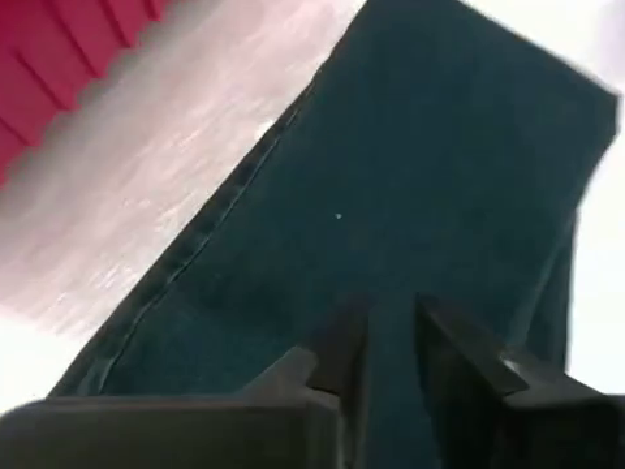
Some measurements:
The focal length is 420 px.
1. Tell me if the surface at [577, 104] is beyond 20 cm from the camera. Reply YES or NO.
YES
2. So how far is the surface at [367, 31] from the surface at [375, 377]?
~26.0 cm
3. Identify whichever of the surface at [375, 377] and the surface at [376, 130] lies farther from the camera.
the surface at [376, 130]
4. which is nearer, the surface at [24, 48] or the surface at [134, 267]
the surface at [24, 48]
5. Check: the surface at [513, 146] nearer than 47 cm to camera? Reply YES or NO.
YES
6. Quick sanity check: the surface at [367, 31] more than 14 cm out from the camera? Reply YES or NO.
YES
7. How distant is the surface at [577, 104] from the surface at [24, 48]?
~38.6 cm
